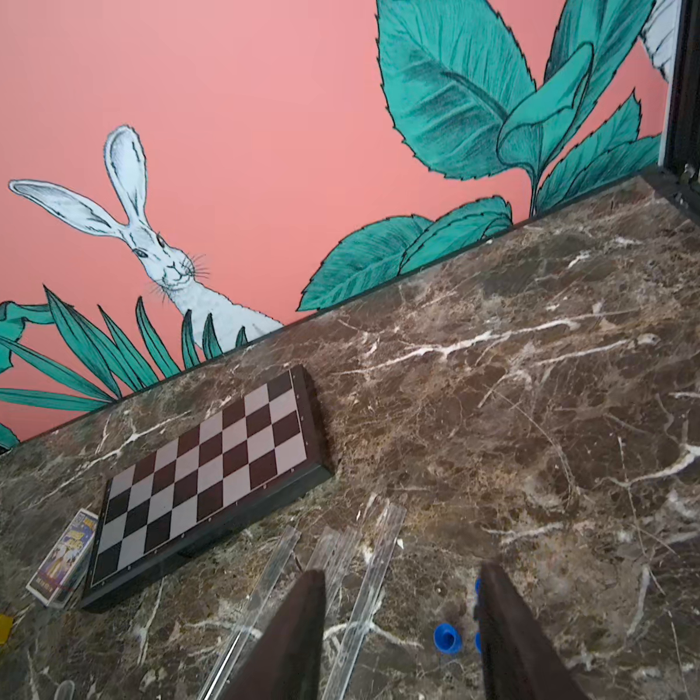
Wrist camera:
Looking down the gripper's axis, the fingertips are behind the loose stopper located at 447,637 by 4.0 inches.
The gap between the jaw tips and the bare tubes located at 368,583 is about 10.3 inches.
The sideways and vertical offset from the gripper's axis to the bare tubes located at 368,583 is 1.0 inches to the left and 8.4 inches down.
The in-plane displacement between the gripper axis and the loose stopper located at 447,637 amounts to 1.3 inches to the right and 7.6 inches down.
